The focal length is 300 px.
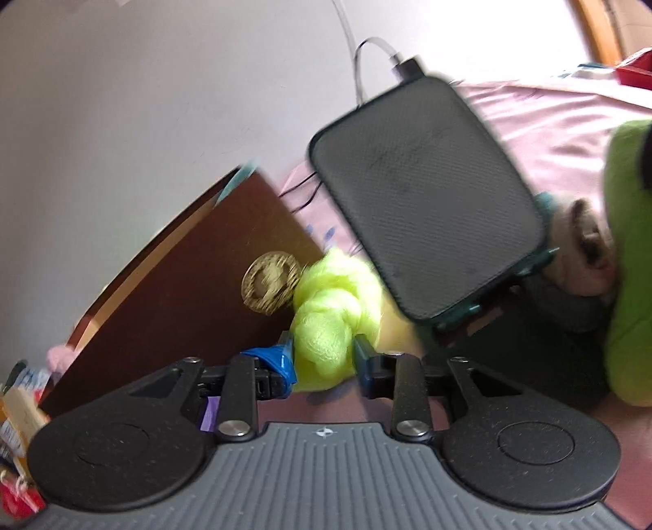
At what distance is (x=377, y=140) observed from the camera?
4.19 inches

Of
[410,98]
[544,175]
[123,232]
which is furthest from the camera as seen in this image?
[123,232]

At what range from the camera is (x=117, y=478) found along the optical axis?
33 mm

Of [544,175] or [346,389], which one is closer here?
[346,389]

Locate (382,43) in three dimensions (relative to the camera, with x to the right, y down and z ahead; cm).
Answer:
(13.7, -53.3, 58.3)

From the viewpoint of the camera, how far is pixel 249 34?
1.687ft

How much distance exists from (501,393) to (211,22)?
2.516 feet

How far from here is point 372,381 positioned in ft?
0.301

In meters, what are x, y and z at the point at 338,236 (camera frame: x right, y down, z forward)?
(0.012, -0.027, 0.301)

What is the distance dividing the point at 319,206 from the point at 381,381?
0.325 meters

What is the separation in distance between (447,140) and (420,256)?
0.046 metres

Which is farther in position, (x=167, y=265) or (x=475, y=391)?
(x=167, y=265)

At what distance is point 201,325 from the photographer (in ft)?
0.689

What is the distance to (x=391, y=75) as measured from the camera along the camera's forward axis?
625mm

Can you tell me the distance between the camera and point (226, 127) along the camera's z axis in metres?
0.600

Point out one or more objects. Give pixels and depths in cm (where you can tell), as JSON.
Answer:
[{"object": "green plush", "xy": [628, 261]}, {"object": "stand", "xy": [428, 203], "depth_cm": 10.3}]

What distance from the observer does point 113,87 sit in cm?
48.0

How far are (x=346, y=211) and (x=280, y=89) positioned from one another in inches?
24.29
